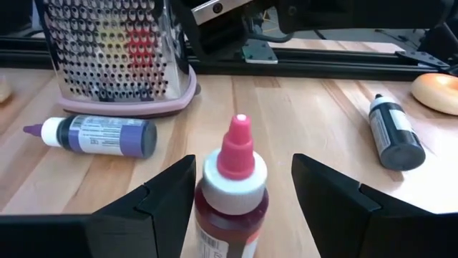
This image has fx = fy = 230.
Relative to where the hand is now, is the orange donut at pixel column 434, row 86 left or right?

right

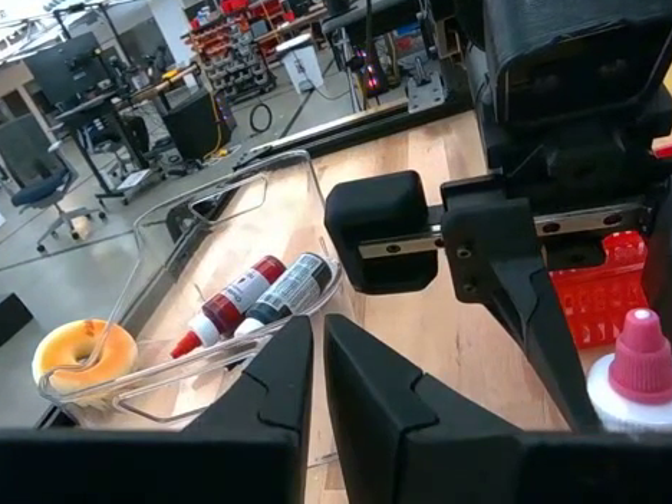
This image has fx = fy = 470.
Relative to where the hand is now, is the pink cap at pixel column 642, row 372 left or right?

right

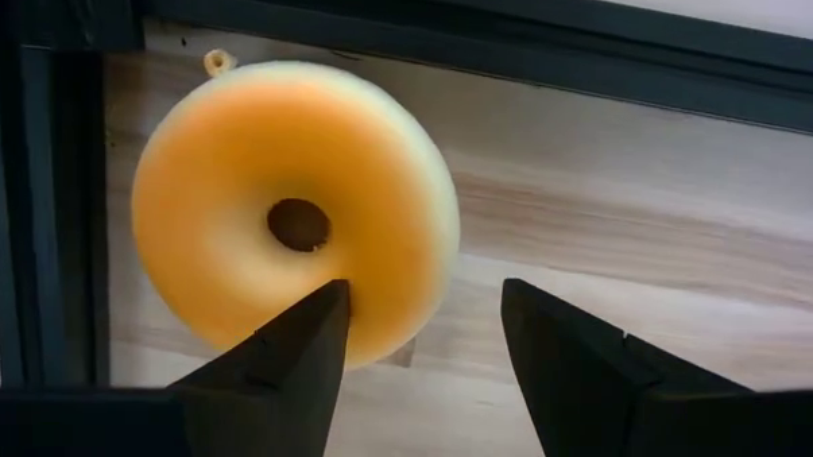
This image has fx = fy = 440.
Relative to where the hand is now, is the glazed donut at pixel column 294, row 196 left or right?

left

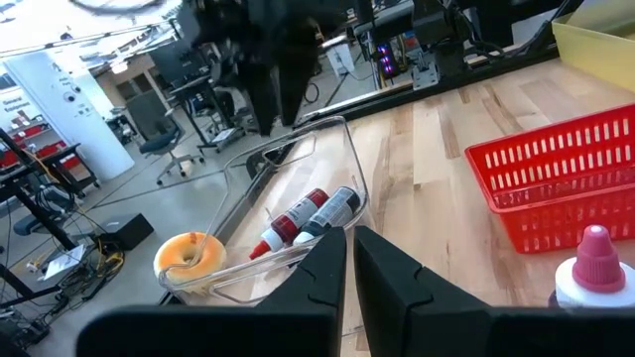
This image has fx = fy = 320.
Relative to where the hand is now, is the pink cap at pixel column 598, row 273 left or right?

right

